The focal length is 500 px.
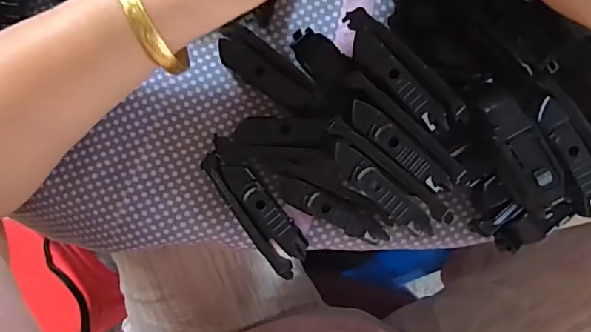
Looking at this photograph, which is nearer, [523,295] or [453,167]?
[453,167]

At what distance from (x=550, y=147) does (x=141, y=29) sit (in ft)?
0.66

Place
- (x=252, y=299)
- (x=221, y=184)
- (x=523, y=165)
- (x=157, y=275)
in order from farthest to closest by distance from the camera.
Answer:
(x=252, y=299)
(x=157, y=275)
(x=221, y=184)
(x=523, y=165)

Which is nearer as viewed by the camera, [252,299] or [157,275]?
[157,275]

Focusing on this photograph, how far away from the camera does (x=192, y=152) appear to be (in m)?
0.29

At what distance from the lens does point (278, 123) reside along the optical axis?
0.888ft

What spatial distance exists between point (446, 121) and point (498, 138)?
0.089 ft

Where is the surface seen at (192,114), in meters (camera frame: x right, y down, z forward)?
(-0.061, -0.030, 0.292)

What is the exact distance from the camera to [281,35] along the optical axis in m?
0.29

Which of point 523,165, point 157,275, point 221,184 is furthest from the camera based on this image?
point 157,275

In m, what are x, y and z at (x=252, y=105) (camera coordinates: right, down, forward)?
(-0.025, -0.035, 0.293)

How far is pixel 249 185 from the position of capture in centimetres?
27.2

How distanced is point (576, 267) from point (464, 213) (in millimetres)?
175

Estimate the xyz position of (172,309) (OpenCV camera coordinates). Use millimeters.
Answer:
(-100, 117, 406)

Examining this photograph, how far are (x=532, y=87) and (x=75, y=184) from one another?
25.7cm

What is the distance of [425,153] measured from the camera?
250 mm

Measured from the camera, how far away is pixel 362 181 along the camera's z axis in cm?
25.3

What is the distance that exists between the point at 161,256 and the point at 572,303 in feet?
1.05

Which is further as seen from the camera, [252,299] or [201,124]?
[252,299]

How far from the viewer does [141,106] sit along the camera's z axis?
29.1cm

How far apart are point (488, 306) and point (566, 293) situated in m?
0.07

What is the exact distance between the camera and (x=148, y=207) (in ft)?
0.95

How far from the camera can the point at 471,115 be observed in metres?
0.25
